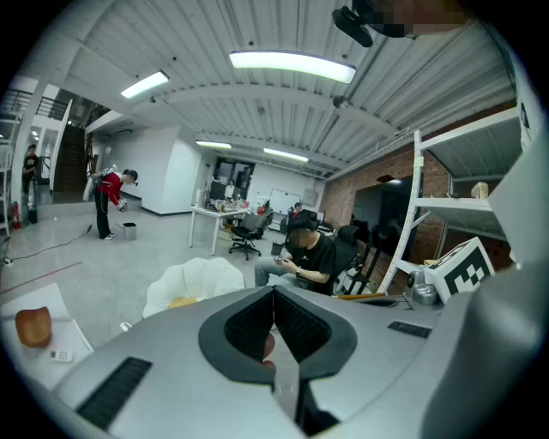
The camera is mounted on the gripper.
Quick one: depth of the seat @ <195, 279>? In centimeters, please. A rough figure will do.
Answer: 97 cm.
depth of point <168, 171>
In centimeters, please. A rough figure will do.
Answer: Its depth is about 300 cm.
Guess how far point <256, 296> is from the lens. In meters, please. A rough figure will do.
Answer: Point <256, 296> sits about 0.09 m away.
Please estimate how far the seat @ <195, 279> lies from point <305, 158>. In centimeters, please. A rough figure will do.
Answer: Roughly 350 cm.
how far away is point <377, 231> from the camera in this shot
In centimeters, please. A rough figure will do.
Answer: The depth is 119 cm.
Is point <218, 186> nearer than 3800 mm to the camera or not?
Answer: yep
